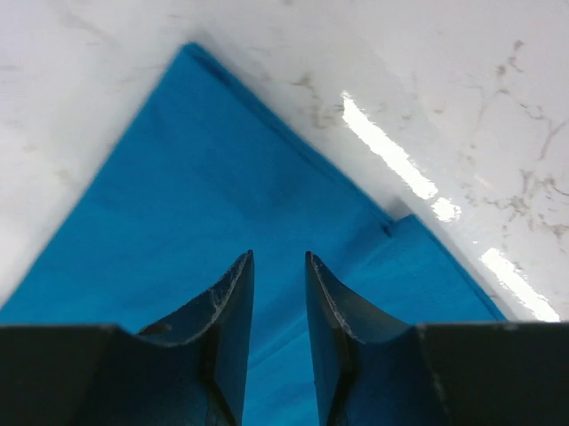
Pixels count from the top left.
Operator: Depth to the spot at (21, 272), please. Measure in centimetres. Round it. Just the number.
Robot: 20
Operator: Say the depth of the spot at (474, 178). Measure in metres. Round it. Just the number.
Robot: 0.16
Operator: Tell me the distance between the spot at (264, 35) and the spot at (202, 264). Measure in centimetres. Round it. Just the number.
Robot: 11
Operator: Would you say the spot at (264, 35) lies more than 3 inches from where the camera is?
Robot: Yep.
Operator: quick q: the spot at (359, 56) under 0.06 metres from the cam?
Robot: Nope.
